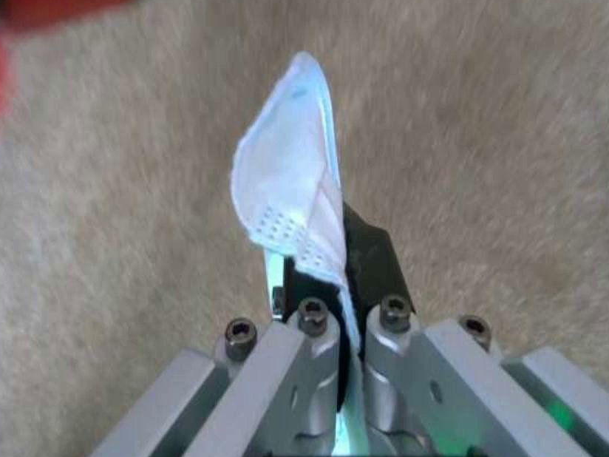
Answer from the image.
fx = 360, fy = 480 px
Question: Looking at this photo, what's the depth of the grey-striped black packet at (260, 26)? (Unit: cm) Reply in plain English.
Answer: I can't answer that: there isn't a grey-striped black packet in the photo.

Question: Which of the surface at (405, 60) and the surface at (59, 121) is the camera farther from? Reply in plain English.
Answer: I think the surface at (59, 121).

Question: How far apart, point to point, are the surface at (383, 154) and the surface at (234, 272)? (Unit: cm) Reply in plain English.
Answer: approx 15.3 cm

Question: Can the camera see the mask right now?
Answer: yes

